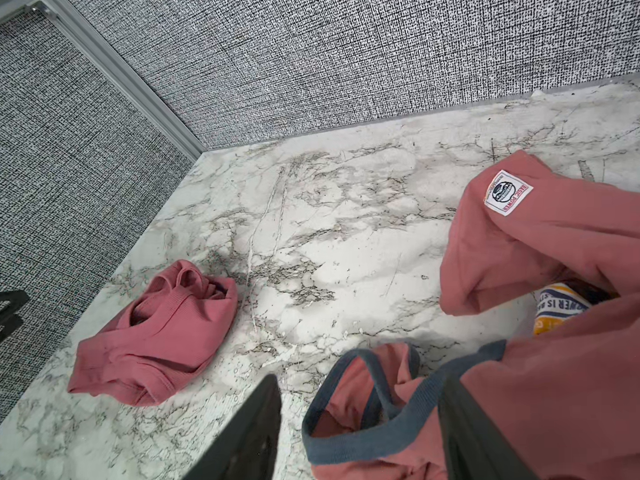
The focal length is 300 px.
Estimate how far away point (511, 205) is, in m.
0.296
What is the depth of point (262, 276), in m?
0.440
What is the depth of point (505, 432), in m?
0.139
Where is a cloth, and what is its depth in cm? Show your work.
Position in the image: (158, 341)
Edges: (125, 307), (190, 380)
Size in the image = √((190 − 125)² + (380 − 307)²) = 98 px
True size ≈ 11.7 cm
Depth = focal length × true size ÷ size in the image = 300 × 11.7 ÷ 98 = 35.8 cm
